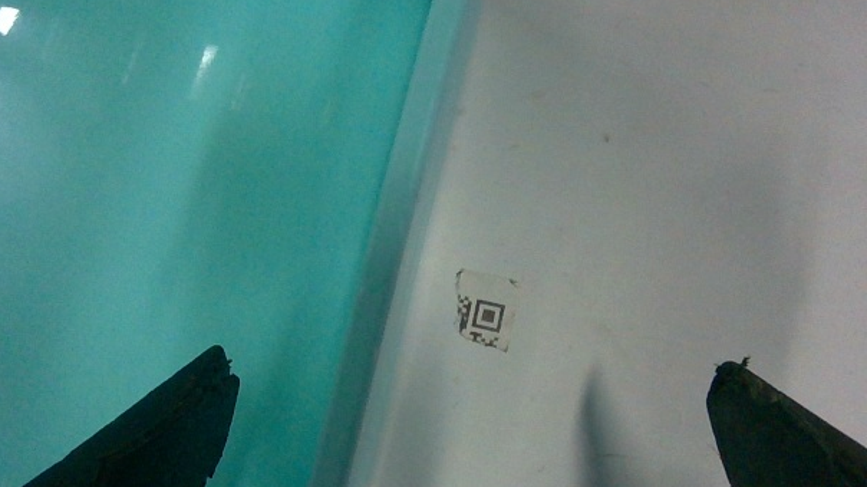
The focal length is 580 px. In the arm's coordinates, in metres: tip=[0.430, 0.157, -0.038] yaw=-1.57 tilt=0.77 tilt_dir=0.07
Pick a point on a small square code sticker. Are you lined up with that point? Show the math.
Small square code sticker: at (487, 309)
Going straight down, the gripper lands at: (469, 375)
Error right in the image ≈ 0.005 m
Error up in the image ≈ 0.018 m
Image right, in the arm's axes = (cos(yaw), sin(yaw)) = (cos(-1.57), sin(-1.57)) = (0.001, -1.000)
Image up, in the arm's axes = (-sin(yaw), cos(yaw)) = (1.000, 0.001)
Move = error right × image right + error up × image up = 0.005 × (0.001, -1.000) + 0.018 × (1.000, 0.001) = (0.018, -0.005) m
Goal = tip + move = (0.430, 0.157) + (0.018, -0.005) = (0.448, 0.152) m
Distance to move = √(0.018² + (-0.005)²) = 0.019 m
Lined up (within 0.02 m)? 0.019 < 0.02, so yes
